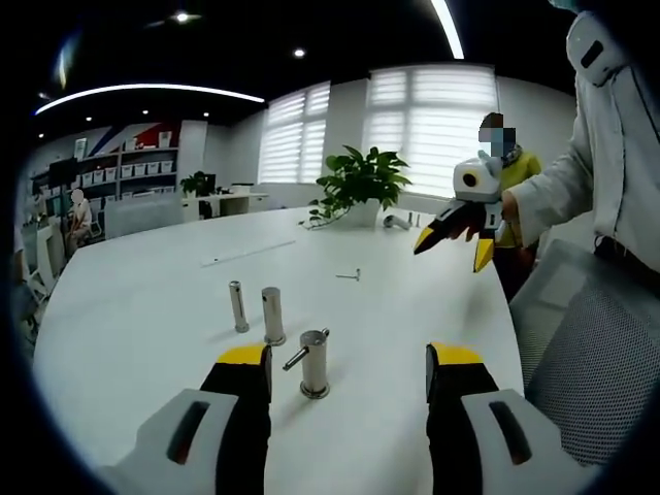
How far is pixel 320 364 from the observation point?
5.96 inches

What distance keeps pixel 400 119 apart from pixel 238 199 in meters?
2.61

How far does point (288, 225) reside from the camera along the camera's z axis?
0.86m

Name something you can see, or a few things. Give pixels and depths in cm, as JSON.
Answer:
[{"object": "cotter pin", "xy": [297, 356], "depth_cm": 13.4}]

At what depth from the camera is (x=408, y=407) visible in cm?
14.8

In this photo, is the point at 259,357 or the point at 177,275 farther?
the point at 177,275

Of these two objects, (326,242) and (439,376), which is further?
(326,242)

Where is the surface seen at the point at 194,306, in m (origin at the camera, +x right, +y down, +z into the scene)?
(-0.222, 0.081, 0.255)

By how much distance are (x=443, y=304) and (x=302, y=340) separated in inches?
10.56

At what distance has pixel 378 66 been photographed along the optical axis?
86.34 inches

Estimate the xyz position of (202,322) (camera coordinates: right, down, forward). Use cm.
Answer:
(-18.6, 9.2, 22.7)

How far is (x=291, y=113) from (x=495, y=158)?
3.97 m

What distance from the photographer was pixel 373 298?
13.54 inches

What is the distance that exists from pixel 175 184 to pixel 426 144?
486.1cm

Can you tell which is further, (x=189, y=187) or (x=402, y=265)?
(x=189, y=187)

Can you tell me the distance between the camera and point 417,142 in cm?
225.0

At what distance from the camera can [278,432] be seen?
0.383 ft

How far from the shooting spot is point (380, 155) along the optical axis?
2.846 ft
